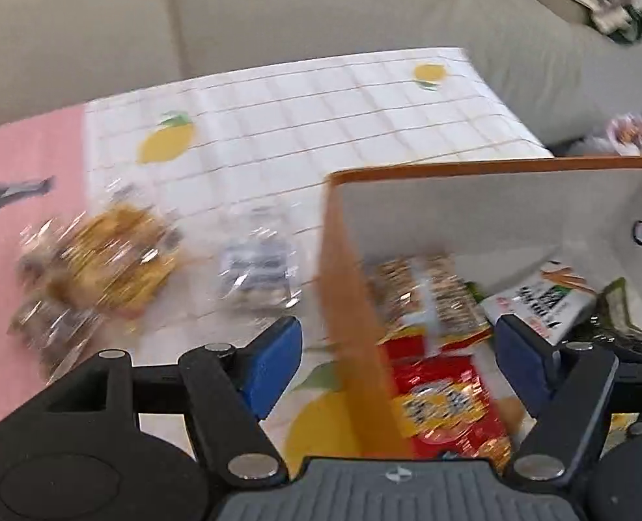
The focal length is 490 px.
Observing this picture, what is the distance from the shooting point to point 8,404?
29.1 centimetres

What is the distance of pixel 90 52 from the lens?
554 millimetres

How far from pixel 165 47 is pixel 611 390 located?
649 millimetres

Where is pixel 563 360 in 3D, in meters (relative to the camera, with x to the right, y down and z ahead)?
(0.053, 0.024, 0.097)

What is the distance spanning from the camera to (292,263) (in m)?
0.386

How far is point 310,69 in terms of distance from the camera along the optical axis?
55.7cm

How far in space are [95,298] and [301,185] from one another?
211 millimetres

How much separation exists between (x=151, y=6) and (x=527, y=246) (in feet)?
2.069

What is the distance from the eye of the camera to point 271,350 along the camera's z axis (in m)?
0.114

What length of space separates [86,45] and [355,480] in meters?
0.672

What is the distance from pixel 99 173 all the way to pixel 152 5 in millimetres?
372

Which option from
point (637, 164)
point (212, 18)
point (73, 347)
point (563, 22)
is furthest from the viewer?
point (563, 22)

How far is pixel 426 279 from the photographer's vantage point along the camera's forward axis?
1.057 feet

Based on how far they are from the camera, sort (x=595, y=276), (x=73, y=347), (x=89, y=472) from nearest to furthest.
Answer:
(x=89, y=472) → (x=73, y=347) → (x=595, y=276)

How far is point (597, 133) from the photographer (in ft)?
2.811

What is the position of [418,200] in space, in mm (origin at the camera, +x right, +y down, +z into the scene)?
(65, -40, 320)

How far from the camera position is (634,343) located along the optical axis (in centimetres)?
33.0

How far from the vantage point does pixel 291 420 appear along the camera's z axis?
1.026ft

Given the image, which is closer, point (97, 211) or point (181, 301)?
point (181, 301)

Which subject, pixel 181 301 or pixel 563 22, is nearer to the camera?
pixel 181 301

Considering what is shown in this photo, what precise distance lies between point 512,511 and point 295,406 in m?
0.278

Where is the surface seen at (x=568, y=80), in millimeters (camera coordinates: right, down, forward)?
(460, -336, 785)

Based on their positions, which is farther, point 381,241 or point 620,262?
point 620,262
